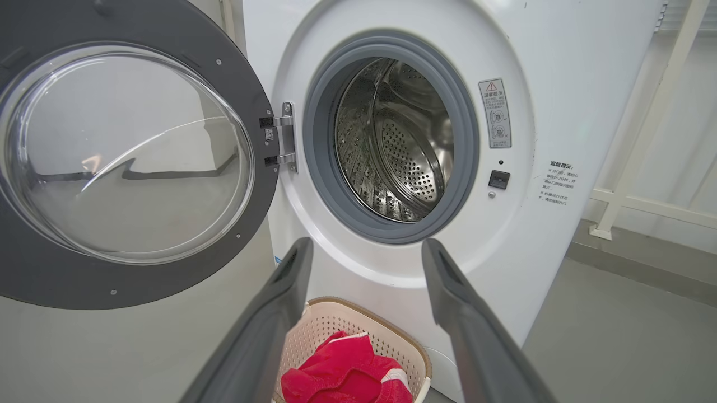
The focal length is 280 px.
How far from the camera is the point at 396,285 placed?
486mm

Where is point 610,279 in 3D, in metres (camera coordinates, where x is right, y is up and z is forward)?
(0.855, -0.184, 0.892)

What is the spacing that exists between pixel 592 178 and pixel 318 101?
40.0 cm

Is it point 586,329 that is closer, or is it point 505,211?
point 505,211

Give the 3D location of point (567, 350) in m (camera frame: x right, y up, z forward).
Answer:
(0.511, -0.305, 0.648)

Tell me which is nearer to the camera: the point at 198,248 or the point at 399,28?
the point at 399,28

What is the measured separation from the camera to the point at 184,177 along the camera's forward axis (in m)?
0.441

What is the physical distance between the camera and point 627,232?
1037 mm

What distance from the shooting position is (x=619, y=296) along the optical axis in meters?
0.818

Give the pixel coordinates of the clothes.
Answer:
(341,375)

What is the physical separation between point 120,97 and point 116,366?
542 millimetres

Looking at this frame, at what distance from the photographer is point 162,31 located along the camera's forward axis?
0.358 metres

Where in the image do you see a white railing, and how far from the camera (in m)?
(644, 139), 0.825 m

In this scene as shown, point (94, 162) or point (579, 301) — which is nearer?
point (94, 162)

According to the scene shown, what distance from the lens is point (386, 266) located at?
0.506m

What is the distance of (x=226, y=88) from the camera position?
1.422ft

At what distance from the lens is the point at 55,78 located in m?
0.312

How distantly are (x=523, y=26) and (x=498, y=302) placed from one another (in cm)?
32.6

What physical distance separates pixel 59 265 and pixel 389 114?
2.422 ft
